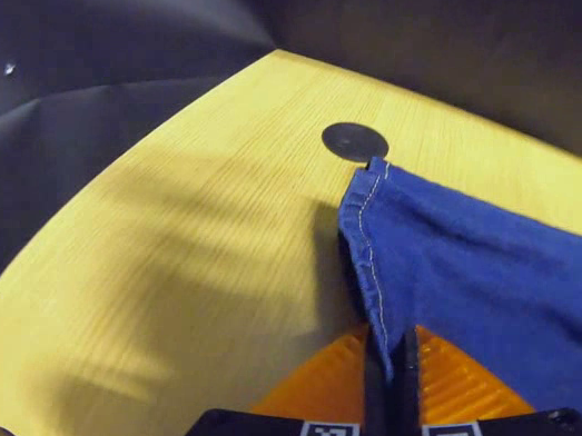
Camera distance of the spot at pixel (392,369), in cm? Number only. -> 10.9
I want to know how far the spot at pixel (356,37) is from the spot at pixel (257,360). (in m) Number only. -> 0.322
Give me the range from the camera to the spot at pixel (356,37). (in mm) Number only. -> 303
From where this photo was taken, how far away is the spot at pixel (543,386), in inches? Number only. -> 5.1
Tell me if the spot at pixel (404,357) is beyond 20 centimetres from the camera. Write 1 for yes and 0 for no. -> 0
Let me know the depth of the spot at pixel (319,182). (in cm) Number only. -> 24.2
